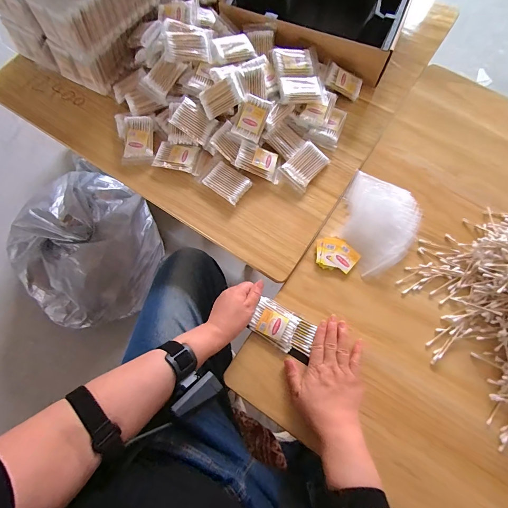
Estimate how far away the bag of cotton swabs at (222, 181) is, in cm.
55.7
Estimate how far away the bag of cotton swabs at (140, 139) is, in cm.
57.6
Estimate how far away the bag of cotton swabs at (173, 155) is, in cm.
57.7
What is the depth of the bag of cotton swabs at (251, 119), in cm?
54.3
